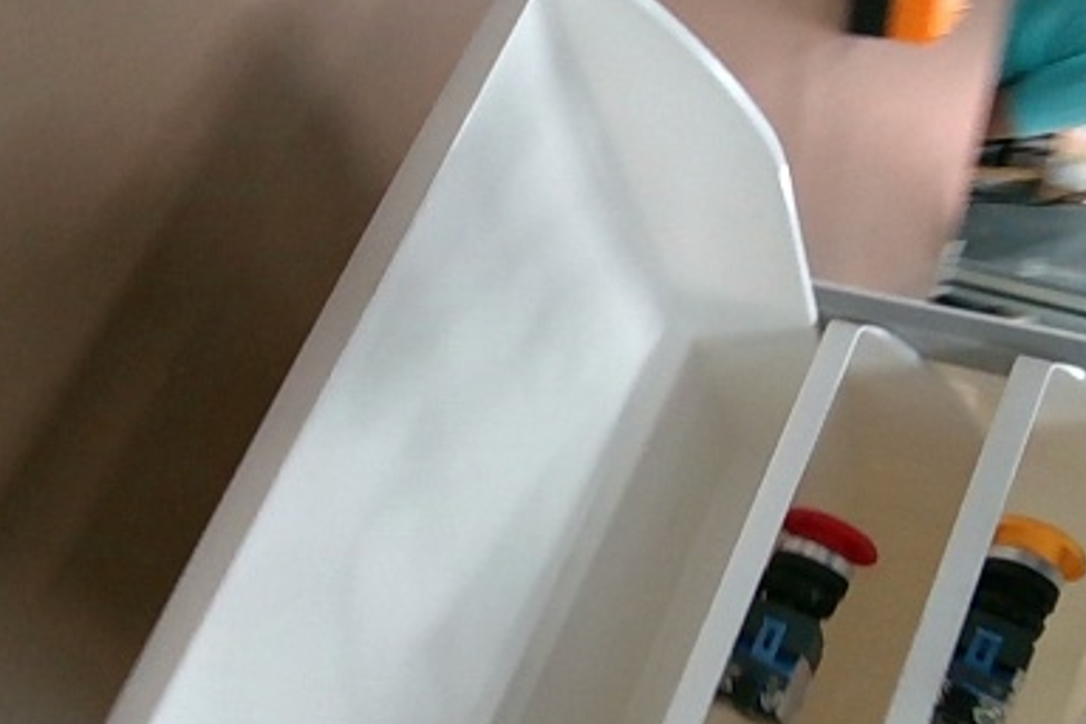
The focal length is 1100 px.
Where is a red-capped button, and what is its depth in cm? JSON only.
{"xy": [815, 561], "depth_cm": 39.4}
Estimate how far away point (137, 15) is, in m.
0.285
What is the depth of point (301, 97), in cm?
34.5
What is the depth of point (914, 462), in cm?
41.8
